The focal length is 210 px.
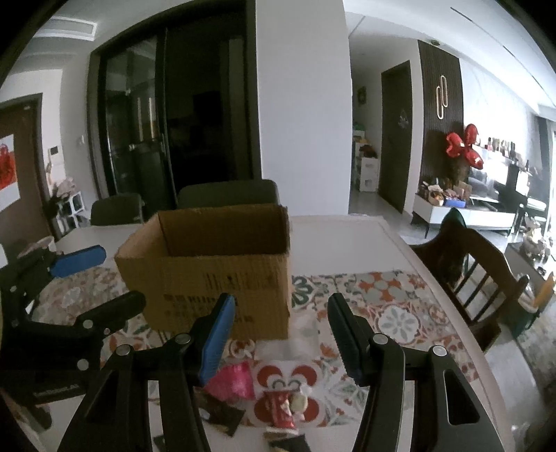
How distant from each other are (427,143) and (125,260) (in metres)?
2.702

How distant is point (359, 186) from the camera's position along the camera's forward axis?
3353 mm

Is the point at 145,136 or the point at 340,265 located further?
the point at 145,136

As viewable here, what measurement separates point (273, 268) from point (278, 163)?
123.2cm

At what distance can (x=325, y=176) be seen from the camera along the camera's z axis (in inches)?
54.04

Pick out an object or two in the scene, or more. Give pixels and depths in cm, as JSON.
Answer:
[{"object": "patterned tablecloth", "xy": [400, 299], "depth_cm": 34.0}, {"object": "open cardboard box", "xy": [215, 264], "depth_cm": 21.5}, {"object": "scattered snacks", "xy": [281, 407], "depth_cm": 18.3}]

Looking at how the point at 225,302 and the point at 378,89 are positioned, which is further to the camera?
the point at 378,89

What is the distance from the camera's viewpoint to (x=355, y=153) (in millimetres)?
3329

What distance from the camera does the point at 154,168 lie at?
1.455 m

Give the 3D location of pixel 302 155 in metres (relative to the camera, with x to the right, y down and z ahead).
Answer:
(0.134, -0.541, 1.307)

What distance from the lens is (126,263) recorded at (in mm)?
220

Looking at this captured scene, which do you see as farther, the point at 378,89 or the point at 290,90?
the point at 378,89

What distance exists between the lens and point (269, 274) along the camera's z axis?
0.728 ft

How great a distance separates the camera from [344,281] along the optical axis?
0.401 meters

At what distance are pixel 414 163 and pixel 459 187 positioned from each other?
639 millimetres

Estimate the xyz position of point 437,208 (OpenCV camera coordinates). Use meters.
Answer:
(1.605, -0.323, 1.766)

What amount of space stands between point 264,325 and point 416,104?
276.9 centimetres

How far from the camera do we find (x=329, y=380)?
22.6cm
